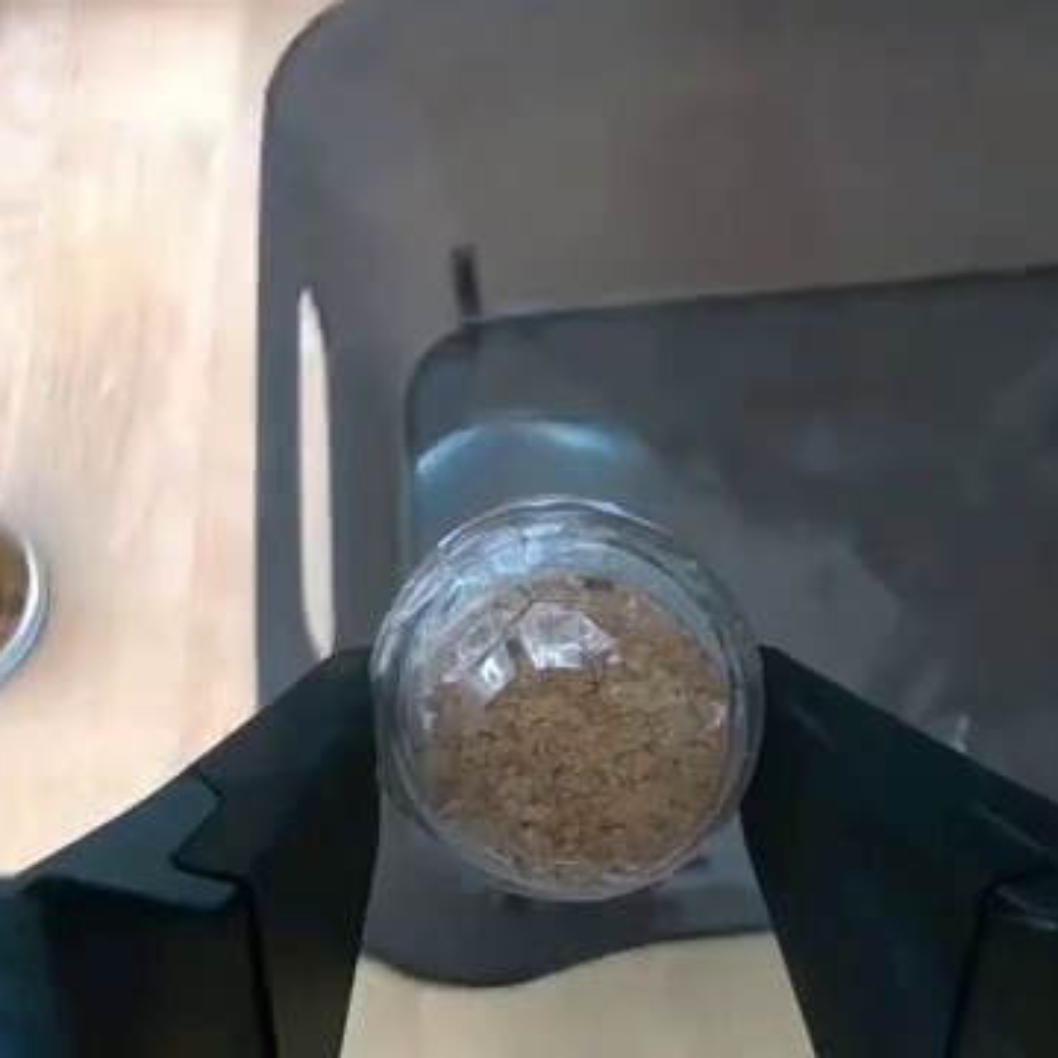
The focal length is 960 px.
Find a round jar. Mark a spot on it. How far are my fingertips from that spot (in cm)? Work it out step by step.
Where the fingertips would meet: at (557, 704), depth ≈ 11.0 cm
Round jar: at (568, 692), depth ≈ 8.7 cm
Ahead = object depth - fingertip depth = 8.7 - 11.0 = -2.3 cm
Right of the fingertips ≈ -0.1 cm
Down from the fingertips ≈ -0.5 cm
Straight-line distance = √(ahead² + right² + down²) = √((-2.3)² + (-0.1)² + (-0.5)²) = 2.4 cm
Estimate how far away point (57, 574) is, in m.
0.204
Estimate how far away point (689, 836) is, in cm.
8.8
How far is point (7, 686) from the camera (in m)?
0.196
